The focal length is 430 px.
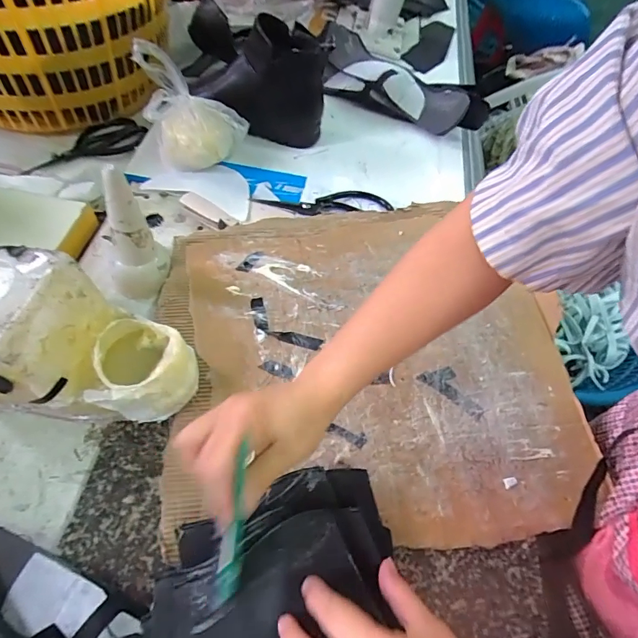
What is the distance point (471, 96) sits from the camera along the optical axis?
0.662 metres

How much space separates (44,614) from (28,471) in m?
0.130

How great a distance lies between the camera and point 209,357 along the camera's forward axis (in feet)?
1.414

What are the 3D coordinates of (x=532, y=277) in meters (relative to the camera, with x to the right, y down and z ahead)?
(0.147, -0.029, 0.298)

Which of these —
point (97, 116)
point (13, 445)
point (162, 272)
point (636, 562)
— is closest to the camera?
point (636, 562)

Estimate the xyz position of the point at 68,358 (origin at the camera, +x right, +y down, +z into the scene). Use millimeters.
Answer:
(-208, 33, 360)

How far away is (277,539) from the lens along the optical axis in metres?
0.313

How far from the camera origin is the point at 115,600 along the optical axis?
307 mm

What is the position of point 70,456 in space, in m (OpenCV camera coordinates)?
(-0.225, 0.125, 0.393)

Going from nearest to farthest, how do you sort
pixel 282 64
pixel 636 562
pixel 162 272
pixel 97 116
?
pixel 636 562
pixel 162 272
pixel 282 64
pixel 97 116

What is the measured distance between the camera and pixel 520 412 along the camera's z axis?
0.433m

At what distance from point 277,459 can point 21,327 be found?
21.2 cm

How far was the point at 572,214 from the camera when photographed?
245 millimetres

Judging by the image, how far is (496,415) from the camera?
0.427 m

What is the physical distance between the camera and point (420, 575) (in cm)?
34.8

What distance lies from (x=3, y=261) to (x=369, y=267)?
1.168 ft

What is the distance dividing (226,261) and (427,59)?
2.090 ft

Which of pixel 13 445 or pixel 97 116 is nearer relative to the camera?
pixel 13 445

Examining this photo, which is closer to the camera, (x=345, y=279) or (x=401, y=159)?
(x=345, y=279)

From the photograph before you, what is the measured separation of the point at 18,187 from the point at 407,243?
0.511 metres

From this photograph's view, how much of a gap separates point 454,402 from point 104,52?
0.659m

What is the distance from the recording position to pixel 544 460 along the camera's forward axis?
1.337 feet

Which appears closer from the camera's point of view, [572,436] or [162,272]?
[572,436]
